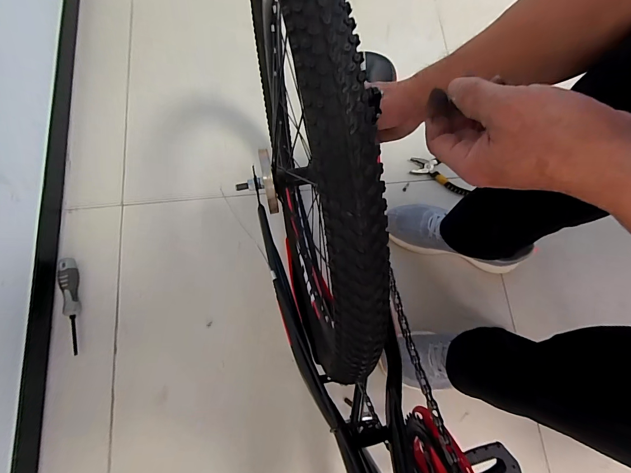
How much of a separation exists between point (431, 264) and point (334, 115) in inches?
22.94

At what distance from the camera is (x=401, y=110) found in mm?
427

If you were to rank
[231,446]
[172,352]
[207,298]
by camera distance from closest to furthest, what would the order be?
[231,446]
[172,352]
[207,298]

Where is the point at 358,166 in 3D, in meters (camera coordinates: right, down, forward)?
(0.026, -0.041, 0.194)

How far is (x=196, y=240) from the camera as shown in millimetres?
754

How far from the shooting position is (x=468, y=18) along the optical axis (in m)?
0.89

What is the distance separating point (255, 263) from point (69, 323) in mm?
388

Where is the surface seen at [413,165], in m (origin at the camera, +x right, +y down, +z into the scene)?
(0.226, -0.164, 0.748)

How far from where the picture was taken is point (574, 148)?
0.19 metres

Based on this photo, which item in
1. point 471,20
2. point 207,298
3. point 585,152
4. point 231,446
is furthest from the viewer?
point 471,20

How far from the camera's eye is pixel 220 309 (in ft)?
2.50

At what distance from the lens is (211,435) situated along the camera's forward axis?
2.061 ft

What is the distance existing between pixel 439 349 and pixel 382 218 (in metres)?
0.47

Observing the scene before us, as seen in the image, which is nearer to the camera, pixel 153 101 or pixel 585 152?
pixel 585 152

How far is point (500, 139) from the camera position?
0.698ft

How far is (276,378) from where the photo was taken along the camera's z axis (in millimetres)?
742

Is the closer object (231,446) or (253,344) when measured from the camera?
(231,446)

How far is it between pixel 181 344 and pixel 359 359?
1.707 feet

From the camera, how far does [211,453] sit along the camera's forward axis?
23.79 inches

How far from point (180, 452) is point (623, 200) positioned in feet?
2.34

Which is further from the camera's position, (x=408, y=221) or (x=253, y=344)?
(x=253, y=344)

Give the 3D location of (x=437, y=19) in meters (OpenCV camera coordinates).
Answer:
(0.337, -0.599, 0.898)

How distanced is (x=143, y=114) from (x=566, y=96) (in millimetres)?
781
